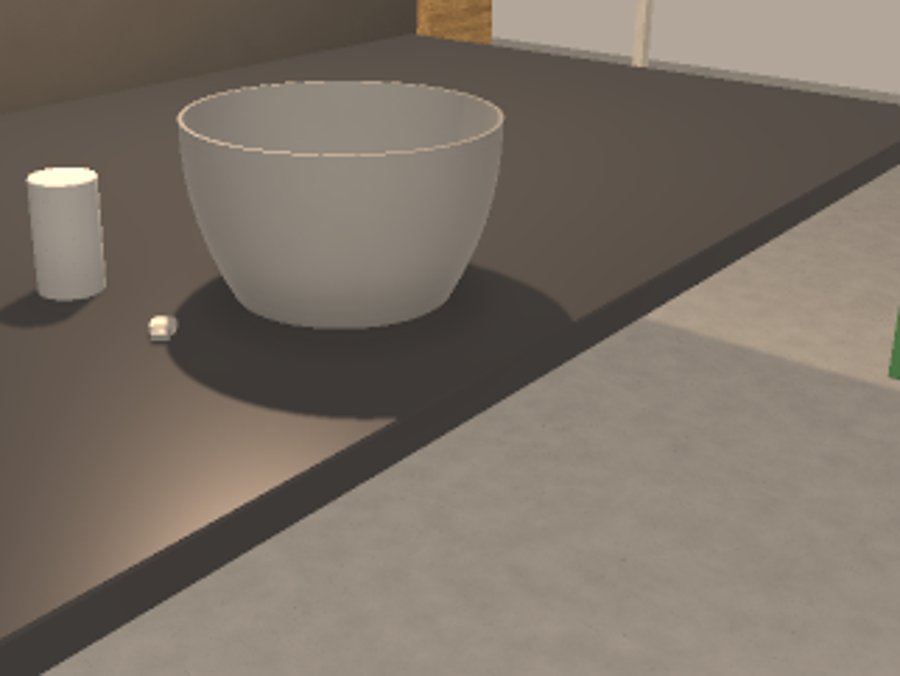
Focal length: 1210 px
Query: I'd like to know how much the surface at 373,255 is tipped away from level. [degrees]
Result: approximately 75°
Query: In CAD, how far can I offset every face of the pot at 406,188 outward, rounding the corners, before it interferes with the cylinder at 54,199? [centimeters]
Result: approximately 7 cm
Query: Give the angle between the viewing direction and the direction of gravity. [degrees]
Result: approximately 66°
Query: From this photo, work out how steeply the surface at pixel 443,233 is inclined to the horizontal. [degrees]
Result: approximately 77°
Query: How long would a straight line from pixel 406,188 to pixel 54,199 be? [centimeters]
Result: approximately 27 cm
